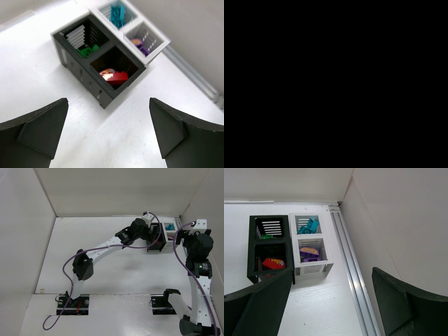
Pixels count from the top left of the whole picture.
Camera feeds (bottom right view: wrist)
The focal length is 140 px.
Aligning the TCP with the rail at (351, 280) requires a shift to the right.
For the fingers to line up with the containers at (311, 269), the hand should shift seven centimetres to the left.
Along the gripper's pointing direction, the rail at (351, 280) lies ahead of the fingertips by eighteen centimetres.
The approach-axis offset between the TCP and the containers at (311, 269) is fifteen centimetres.
